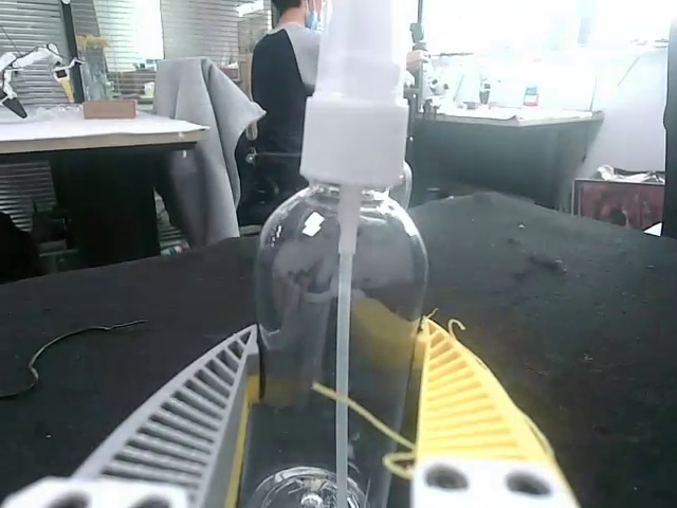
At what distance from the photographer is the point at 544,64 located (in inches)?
91.96

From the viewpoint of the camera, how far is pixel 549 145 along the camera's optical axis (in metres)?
2.15

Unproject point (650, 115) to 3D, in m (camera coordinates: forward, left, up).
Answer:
(1.937, -1.304, 0.530)

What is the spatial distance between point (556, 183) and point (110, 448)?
241.2cm

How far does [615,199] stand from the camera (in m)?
1.41

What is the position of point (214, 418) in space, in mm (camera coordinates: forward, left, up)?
(92, 21, -33)

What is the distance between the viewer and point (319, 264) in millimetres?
103

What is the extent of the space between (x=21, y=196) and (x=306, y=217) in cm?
235.8

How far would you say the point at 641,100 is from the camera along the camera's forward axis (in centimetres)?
196.5

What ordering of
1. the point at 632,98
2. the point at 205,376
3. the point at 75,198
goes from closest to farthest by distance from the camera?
the point at 205,376
the point at 75,198
the point at 632,98

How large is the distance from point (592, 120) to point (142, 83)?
2162 mm

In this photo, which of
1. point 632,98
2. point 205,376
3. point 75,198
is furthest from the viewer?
point 632,98

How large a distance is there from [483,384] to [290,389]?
4.3cm

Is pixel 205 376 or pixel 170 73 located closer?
pixel 205 376

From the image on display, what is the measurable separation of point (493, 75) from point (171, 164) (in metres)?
1.74

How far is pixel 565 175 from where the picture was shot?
2.20 metres

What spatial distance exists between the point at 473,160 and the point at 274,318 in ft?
7.60

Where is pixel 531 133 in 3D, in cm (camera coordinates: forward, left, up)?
(215.1, -91.6, 50.6)

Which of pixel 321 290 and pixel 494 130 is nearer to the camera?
pixel 321 290

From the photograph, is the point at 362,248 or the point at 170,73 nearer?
the point at 362,248

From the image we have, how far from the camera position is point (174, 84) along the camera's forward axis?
1.63m

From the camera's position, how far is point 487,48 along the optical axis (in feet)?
8.52

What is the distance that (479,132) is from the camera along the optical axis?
221.9 centimetres
